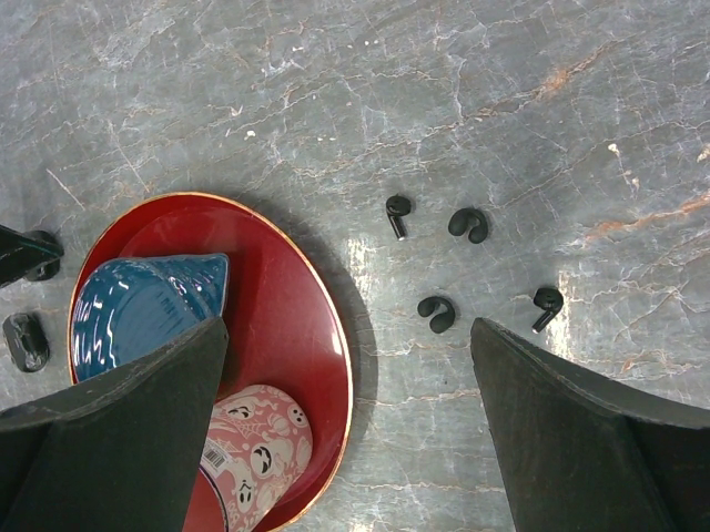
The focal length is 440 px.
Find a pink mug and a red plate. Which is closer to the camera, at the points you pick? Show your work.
Pink mug: pixel (260, 438), depth ≈ 29.6 cm
Red plate: pixel (286, 338), depth ≈ 35.9 cm
Compare the depths: 29.6 < 35.9
Closer to the camera: pink mug
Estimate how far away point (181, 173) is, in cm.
39.0
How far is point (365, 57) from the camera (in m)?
0.320
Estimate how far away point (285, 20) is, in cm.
34.1
